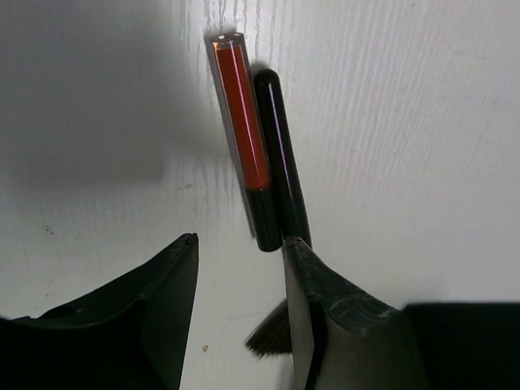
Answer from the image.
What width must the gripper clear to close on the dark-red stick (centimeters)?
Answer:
1.1
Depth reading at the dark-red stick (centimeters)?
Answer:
16.1
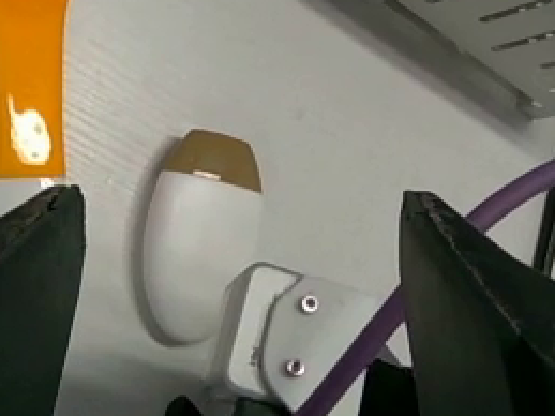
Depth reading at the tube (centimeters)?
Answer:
36.1
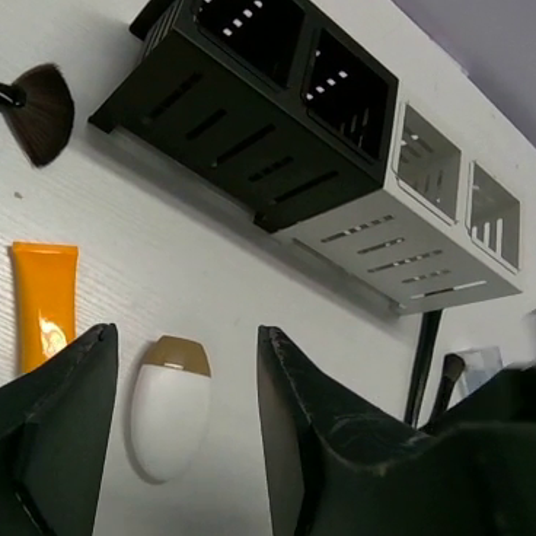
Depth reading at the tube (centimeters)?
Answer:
37.7
